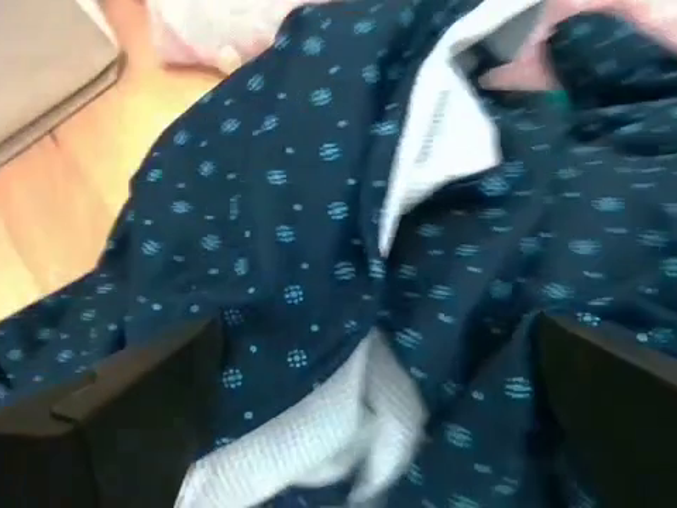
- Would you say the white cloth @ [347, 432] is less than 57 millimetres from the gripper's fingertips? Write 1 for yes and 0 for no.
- 1
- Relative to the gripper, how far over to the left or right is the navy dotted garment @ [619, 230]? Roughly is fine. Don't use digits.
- Right: sixty-three millimetres
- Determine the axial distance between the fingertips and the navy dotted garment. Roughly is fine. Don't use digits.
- Nineteen millimetres
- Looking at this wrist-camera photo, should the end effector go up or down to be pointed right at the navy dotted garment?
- Up
